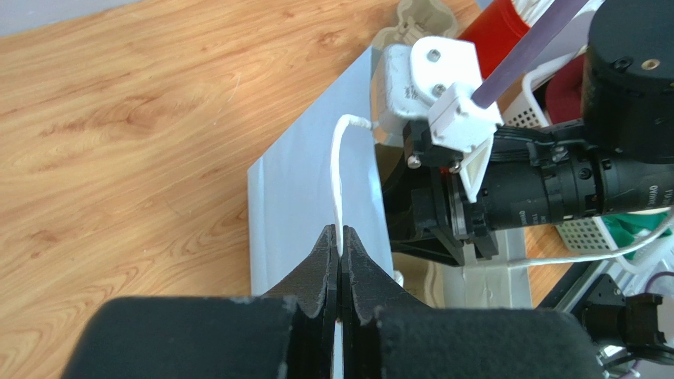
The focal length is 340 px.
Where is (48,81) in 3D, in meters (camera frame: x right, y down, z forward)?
(-0.350, -0.133, 0.404)

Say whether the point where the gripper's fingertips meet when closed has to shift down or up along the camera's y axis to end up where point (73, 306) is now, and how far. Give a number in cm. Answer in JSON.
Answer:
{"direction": "down", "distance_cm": 10.1}

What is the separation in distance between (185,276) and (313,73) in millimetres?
340

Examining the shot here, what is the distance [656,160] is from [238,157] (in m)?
0.416

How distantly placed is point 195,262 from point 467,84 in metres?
0.380

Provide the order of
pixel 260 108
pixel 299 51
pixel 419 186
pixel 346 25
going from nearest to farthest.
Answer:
pixel 419 186 → pixel 260 108 → pixel 299 51 → pixel 346 25

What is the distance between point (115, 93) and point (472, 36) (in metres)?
0.541

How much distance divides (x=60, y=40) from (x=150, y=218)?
252 millimetres

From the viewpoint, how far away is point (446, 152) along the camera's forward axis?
0.139 meters

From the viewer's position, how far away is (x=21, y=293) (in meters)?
0.347

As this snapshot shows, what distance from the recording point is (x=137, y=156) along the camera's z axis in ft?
1.366

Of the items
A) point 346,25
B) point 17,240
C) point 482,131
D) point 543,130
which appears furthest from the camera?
point 346,25

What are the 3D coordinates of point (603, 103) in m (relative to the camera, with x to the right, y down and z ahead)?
(0.104, -0.035, 0.135)

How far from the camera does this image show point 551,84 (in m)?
0.556

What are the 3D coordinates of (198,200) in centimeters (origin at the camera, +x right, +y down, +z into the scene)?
(-17.9, 1.0, 42.6)

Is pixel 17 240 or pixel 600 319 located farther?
pixel 600 319

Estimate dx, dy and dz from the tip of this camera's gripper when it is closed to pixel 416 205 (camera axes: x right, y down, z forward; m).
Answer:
(0.040, -0.012, 0.033)

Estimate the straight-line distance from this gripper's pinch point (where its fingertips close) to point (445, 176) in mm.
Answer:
72

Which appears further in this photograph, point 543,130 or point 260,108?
point 260,108

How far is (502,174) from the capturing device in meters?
0.188

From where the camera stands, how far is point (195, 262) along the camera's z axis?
407mm

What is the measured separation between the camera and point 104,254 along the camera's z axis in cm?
37.9

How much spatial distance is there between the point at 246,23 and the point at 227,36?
37mm

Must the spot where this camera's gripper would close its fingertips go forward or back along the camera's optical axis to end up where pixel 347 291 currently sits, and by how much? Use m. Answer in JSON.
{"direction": "back", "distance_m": 0.067}

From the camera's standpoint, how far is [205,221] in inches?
16.65

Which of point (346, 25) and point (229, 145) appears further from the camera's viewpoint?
point (346, 25)

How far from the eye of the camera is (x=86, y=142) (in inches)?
15.80
